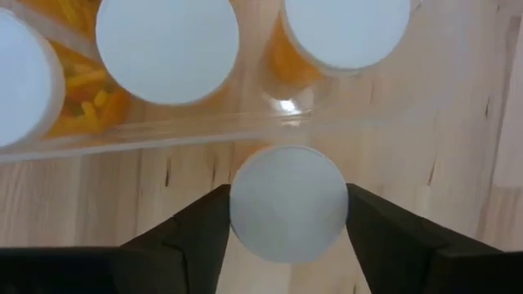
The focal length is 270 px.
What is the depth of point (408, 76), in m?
0.168
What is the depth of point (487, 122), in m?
0.176
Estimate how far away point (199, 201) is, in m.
0.087
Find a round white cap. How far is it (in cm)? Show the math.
Location: (31, 72)
Opposite edges: (32, 29), (32, 140)
Apparent size = 140 − 29 = 111 px
True size ≈ 3.5 cm
Distance = focal length × true size ÷ apparent size = 270 × 3.5 ÷ 111 = 8.5 cm
